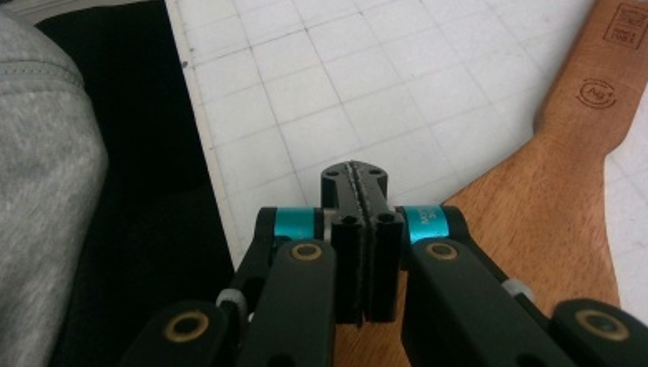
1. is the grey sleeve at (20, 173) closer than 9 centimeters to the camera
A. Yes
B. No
B
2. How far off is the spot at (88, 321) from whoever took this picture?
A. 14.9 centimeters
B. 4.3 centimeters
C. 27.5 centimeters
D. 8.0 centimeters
A
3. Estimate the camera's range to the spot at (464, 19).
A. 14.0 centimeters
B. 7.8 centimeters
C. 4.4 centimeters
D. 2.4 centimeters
A
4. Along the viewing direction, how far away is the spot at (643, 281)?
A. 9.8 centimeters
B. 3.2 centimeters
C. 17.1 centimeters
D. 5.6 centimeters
A
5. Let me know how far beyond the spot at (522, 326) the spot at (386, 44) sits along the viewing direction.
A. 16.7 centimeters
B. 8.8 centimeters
B
